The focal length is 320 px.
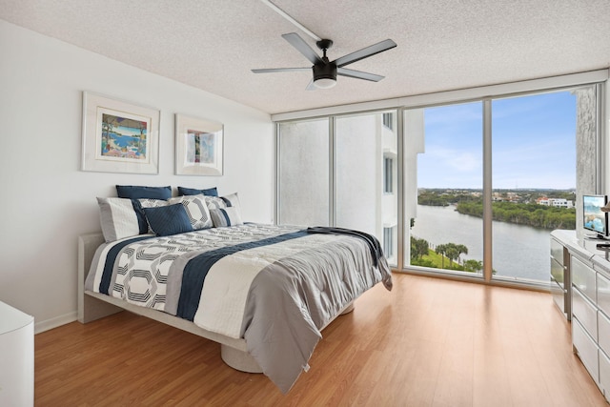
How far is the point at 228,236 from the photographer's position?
10.1 ft

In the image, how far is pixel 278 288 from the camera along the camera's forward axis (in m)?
1.86

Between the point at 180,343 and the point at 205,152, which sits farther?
the point at 205,152

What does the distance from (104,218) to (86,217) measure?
312 millimetres

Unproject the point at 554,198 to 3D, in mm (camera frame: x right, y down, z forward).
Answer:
(2938, -56, 3807)

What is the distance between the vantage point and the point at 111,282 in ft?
8.47

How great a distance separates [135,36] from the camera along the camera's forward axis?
275 cm

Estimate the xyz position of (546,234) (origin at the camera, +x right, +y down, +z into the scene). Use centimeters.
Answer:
(291, 37, 389)

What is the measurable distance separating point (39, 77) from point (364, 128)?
427 centimetres

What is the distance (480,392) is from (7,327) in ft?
8.20

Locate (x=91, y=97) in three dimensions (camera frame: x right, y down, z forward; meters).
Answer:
(-2.01, -1.00, 3.04)

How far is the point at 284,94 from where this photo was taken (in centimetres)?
445

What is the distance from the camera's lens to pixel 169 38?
2.78 meters

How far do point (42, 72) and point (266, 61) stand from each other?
1931mm

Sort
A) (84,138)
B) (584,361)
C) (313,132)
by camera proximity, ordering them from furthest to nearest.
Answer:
(313,132), (84,138), (584,361)

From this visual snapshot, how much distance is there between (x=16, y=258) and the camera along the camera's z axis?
2.60m

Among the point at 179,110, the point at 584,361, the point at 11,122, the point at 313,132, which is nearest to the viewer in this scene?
the point at 584,361

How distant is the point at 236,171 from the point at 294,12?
9.34ft

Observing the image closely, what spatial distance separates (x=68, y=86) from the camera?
2.89m

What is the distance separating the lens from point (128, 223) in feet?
9.70

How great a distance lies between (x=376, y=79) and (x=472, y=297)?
99.4 inches

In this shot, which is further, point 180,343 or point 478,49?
point 478,49

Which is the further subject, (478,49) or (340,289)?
(478,49)
